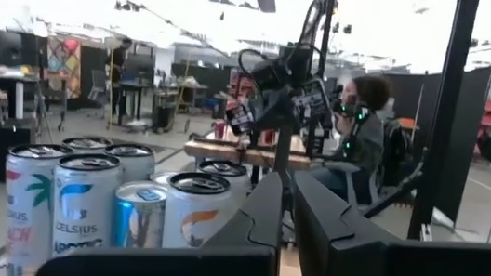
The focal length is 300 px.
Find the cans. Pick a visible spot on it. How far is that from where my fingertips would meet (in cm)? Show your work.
Where the fingertips would meet: pixel (283, 188), depth ≈ 11.0 cm
Cans: pixel (96, 208), depth ≈ 26.6 cm
Ahead = object depth - fingertip depth = 26.6 - 11.0 = 15.6 cm
Right of the fingertips ≈ -15.2 cm
Down from the fingertips ≈ 4.6 cm
Straight-line distance = sqrt(ahead^2 + right^2 + down^2) = sqrt(15.6^2 + (-15.2)^2 + 4.6^2) = 22.3 cm
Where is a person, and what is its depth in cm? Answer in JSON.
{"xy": [364, 138], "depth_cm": 200.7}
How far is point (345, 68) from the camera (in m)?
5.047
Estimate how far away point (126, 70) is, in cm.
553.2
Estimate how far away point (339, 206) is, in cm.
7.6
